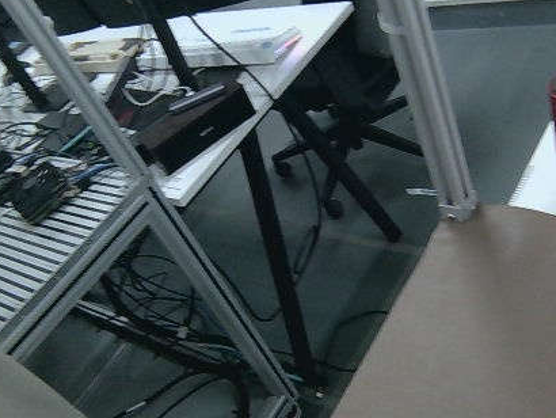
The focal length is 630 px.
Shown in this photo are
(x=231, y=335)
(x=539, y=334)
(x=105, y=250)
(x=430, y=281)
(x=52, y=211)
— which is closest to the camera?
(x=539, y=334)

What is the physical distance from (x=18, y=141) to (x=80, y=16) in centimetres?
34.9

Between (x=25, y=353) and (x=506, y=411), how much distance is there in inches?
28.23

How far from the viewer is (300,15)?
1.557 m

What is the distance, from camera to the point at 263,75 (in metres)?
1.383

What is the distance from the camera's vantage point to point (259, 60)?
1.419 meters

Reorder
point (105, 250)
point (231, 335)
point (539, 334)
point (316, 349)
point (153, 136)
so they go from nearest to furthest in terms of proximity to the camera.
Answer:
point (539, 334), point (105, 250), point (153, 136), point (231, 335), point (316, 349)

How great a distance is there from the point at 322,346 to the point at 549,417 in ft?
4.114

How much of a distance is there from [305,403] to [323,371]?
0.105m

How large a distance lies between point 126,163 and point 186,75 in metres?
0.376

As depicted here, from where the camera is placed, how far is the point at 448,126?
615 mm

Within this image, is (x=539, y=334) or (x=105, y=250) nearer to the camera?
(x=539, y=334)

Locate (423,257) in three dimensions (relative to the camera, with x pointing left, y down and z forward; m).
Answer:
(-0.163, 0.054, 0.696)

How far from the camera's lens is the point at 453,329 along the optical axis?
0.612 metres

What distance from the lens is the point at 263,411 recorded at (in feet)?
5.078

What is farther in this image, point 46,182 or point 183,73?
point 183,73

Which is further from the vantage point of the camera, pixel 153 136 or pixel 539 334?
pixel 153 136

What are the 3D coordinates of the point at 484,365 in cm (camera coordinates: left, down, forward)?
(-19.2, 14.5, 56.9)

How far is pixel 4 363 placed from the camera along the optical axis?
87.9 cm

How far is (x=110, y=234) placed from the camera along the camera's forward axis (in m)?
1.055

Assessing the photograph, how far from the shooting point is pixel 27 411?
2.988 ft

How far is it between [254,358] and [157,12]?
757mm

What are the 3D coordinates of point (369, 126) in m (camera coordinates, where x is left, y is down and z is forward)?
(-0.307, -0.274, 2.115)
